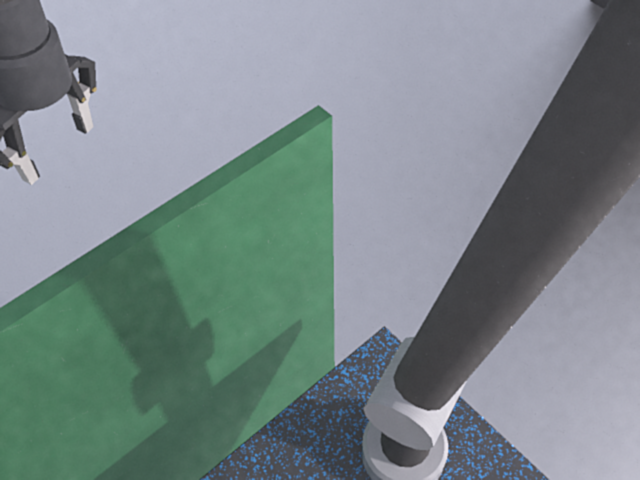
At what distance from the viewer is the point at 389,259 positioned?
1724 mm

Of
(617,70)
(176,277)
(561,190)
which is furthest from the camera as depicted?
(176,277)

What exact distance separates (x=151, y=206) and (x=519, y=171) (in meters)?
1.583

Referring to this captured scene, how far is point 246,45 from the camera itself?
7.207 feet

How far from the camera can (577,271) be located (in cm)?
169.3

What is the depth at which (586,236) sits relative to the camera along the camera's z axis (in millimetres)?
356

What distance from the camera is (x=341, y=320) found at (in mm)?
1629

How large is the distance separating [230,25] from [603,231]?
128.4 centimetres

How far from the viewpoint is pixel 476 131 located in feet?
6.446

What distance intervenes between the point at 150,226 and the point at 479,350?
0.295 metres

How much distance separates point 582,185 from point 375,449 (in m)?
0.475

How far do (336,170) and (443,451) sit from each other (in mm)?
1243

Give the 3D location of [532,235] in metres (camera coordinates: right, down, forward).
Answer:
(0.106, -0.002, 0.354)

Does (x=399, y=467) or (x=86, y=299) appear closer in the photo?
(x=86, y=299)

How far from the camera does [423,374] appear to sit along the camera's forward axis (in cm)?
53.2

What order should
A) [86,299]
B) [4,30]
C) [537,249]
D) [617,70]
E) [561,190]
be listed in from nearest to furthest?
1. [617,70]
2. [561,190]
3. [537,249]
4. [4,30]
5. [86,299]

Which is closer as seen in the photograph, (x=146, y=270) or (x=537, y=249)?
(x=537, y=249)

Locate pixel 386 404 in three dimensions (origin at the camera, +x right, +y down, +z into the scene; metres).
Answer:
(0.055, 0.135, 0.586)

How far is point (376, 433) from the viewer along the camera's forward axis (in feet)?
2.397

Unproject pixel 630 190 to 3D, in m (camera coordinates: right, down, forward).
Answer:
(0.799, -0.127, 1.832)

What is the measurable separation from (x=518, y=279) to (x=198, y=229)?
0.338 m

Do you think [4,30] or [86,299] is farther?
[86,299]

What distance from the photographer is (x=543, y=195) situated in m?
0.331
